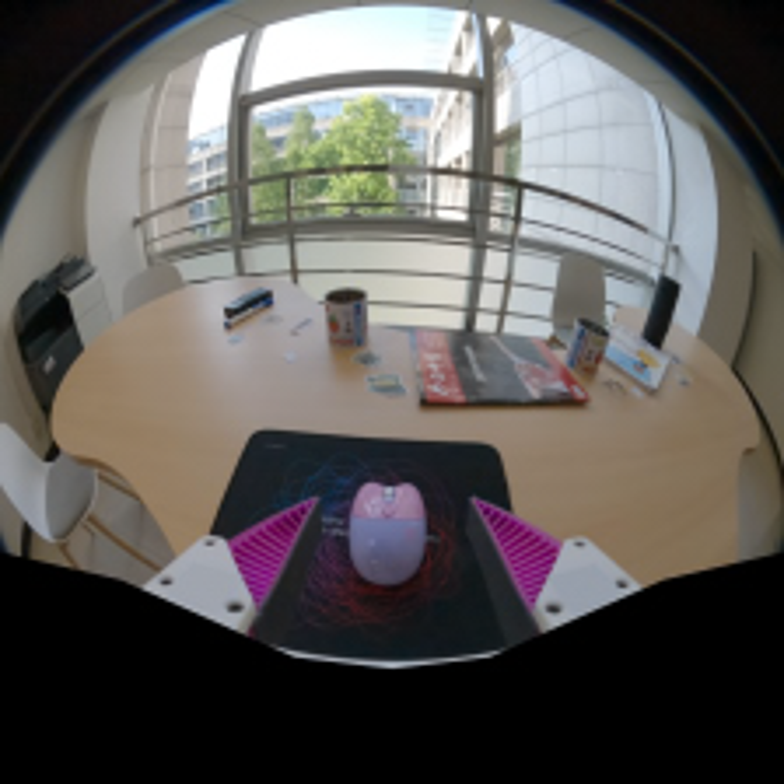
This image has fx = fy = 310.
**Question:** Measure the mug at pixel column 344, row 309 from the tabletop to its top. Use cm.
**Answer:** 8.1 cm

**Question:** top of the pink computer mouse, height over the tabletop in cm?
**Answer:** 4.4 cm

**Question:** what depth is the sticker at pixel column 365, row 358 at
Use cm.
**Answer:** 49.0 cm

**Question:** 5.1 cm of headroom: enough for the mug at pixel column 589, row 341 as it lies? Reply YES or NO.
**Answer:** NO

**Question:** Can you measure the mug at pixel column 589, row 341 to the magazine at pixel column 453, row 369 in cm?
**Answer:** 25.3 cm

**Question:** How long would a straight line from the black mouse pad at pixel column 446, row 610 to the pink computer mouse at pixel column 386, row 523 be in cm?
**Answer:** 9.4 cm

